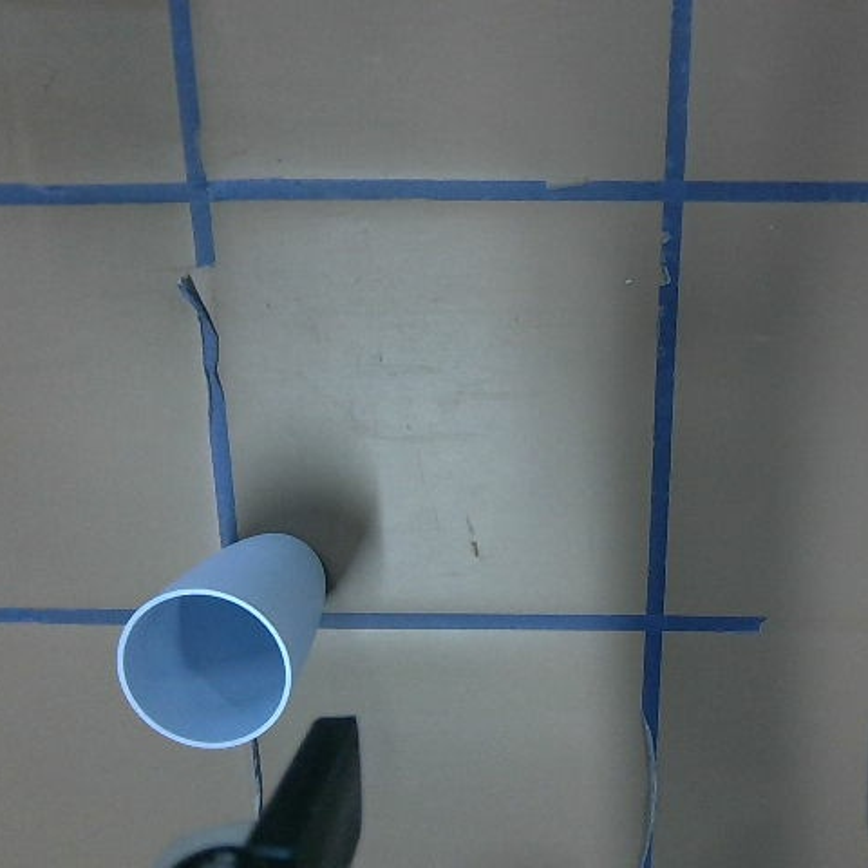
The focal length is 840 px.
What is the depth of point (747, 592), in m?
0.475
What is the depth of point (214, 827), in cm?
52.0
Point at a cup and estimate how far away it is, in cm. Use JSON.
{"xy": [210, 655], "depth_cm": 43.5}
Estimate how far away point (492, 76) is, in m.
0.409
